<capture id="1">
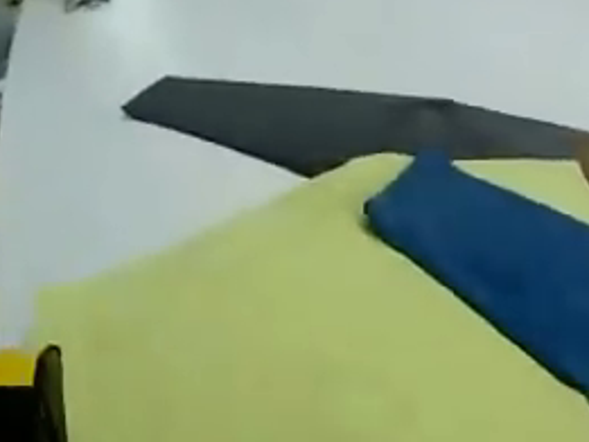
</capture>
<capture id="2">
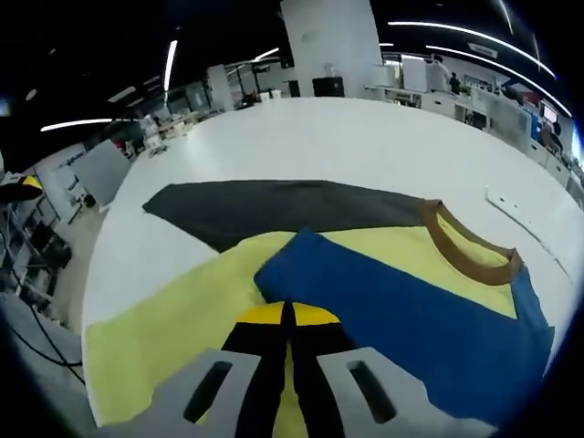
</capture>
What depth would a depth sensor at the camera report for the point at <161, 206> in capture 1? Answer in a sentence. The depth at the point at <161, 206> in capture 1 is 36.6 centimetres.
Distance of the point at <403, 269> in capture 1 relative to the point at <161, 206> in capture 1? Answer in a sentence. The point at <161, 206> in capture 1 and the point at <403, 269> in capture 1 are 19.2 centimetres apart.
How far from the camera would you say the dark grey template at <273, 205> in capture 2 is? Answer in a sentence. Seen from the camera, the dark grey template at <273, 205> in capture 2 lies at a depth of 22.9 centimetres.
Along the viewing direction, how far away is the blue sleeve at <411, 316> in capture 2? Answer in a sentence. The depth of the blue sleeve at <411, 316> in capture 2 is 10.1 centimetres.
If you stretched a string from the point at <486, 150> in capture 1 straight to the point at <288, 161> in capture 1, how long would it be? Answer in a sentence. The distance of the point at <486, 150> in capture 1 from the point at <288, 161> in capture 1 is about 16.1 centimetres.
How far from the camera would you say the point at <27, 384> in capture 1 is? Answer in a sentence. Relative to the camera, the point at <27, 384> in capture 1 sits at a depth of 7.9 centimetres.
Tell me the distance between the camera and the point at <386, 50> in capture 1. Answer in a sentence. The depth of the point at <386, 50> in capture 1 is 51.4 centimetres.
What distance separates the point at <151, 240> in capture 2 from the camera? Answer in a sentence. Measured from the camera, the point at <151, 240> in capture 2 is 22.5 centimetres away.
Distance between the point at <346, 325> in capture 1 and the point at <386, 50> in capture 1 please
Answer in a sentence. The distance of the point at <346, 325> in capture 1 from the point at <386, 50> in capture 1 is about 36.6 centimetres.
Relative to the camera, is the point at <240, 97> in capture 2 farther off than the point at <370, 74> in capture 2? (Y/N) Y
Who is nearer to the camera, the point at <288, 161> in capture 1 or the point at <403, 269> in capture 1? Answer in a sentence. Between the point at <288, 161> in capture 1 and the point at <403, 269> in capture 1, the one that comes first in depth is the point at <403, 269> in capture 1.
